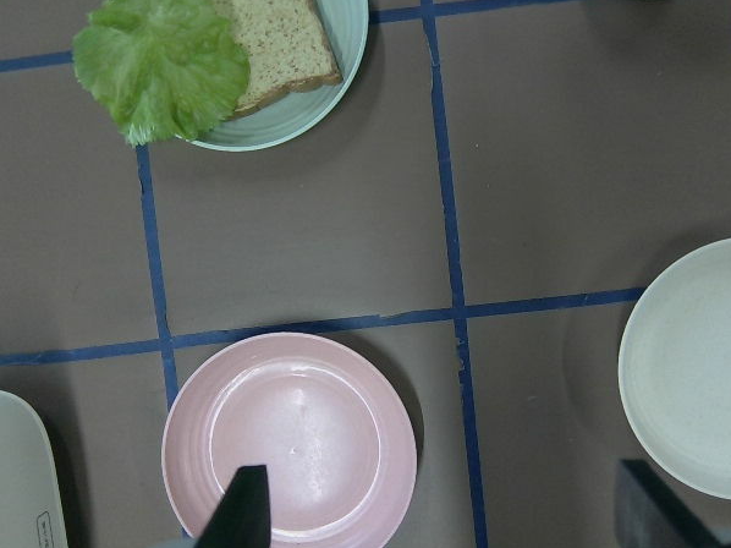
The along-axis distance from the fingertips to the cream-white plate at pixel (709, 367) works out to 11.3 inches.
Relative to the gripper, the cream-white plate is on the right.
